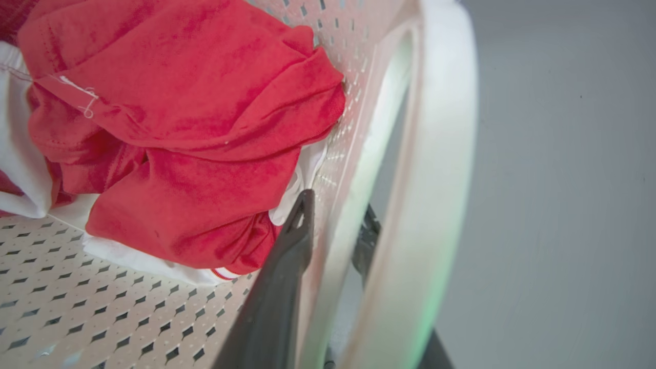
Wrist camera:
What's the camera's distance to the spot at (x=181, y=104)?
18.6 centimetres
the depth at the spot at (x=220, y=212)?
19.1 centimetres
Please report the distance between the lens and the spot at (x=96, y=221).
19.5 centimetres
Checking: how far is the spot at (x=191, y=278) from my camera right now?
20.9 centimetres
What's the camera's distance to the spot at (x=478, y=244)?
42.7 centimetres
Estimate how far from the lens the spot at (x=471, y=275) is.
41.6 centimetres
